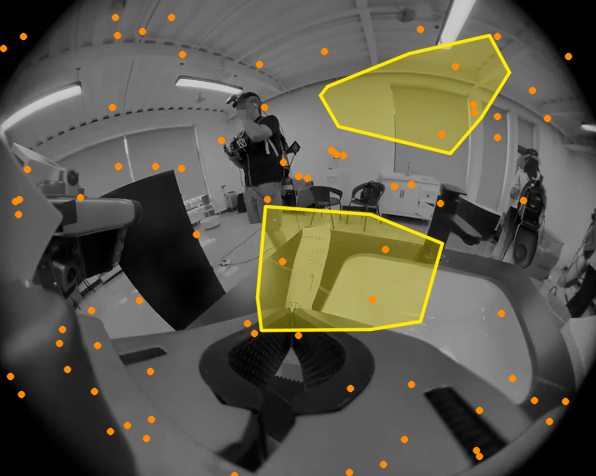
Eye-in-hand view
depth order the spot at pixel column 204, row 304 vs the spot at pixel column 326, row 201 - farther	the spot at pixel column 326, row 201
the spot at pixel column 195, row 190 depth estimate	3.13 m
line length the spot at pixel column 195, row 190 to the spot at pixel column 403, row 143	4.80 m
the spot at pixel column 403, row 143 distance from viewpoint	1.91 m
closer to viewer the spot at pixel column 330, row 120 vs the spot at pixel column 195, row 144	the spot at pixel column 330, row 120
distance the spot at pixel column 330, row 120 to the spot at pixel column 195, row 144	3.27 m
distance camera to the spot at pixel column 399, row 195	1.96 m
